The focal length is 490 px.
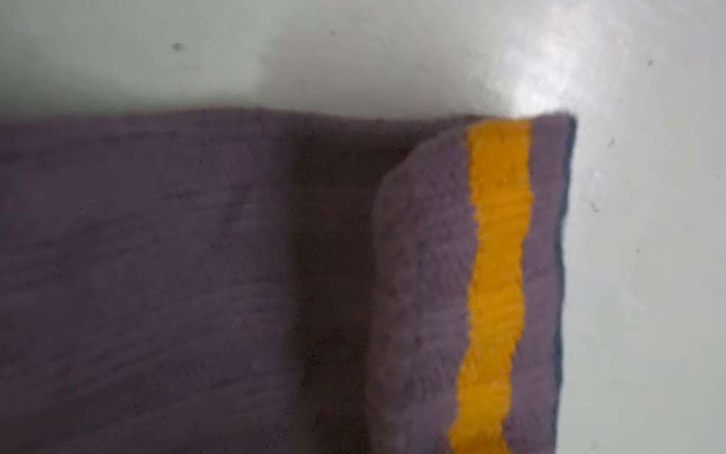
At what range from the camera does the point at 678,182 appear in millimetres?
103

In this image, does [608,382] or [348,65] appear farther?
[608,382]

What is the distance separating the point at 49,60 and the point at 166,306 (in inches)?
1.45

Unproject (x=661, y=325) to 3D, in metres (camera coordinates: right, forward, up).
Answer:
(0.077, 0.111, -0.024)

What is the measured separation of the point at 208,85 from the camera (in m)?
0.085

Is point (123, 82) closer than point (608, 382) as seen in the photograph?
Yes

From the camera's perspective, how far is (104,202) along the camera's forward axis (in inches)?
3.25

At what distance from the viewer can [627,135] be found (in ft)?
0.323

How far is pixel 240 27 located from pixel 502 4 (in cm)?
4.6

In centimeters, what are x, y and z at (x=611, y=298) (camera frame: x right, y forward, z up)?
(6.0, 10.7, -1.6)

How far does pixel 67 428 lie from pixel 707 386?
0.146m

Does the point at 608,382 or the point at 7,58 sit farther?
the point at 608,382

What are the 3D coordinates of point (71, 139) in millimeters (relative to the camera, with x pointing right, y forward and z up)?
(-39, 80, 11)

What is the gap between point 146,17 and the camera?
8.2 centimetres

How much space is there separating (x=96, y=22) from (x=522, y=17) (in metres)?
0.069

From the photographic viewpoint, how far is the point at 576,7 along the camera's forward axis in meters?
0.091

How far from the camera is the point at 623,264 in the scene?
10.5cm

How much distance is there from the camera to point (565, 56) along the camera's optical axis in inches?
3.65

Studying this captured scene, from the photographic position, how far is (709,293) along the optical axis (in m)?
0.112

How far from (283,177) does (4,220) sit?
3.6 cm
